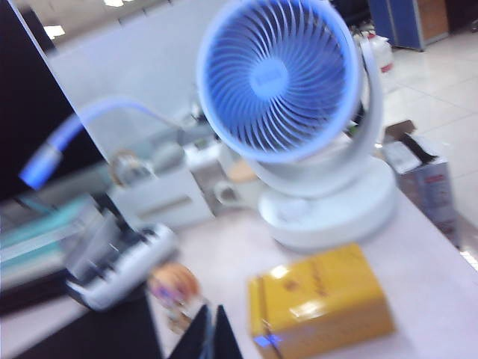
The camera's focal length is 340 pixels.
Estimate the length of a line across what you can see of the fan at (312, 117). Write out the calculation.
Real size ≈ 21.7 cm
Endpoints: (220, 136), (382, 103)
Size in the image = √((382 - 220)² + (136 - 103)²) = 165 px
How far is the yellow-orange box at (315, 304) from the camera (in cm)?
32.5
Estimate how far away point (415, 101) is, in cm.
274.7
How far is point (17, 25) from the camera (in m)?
0.56
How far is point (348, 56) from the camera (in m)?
0.36
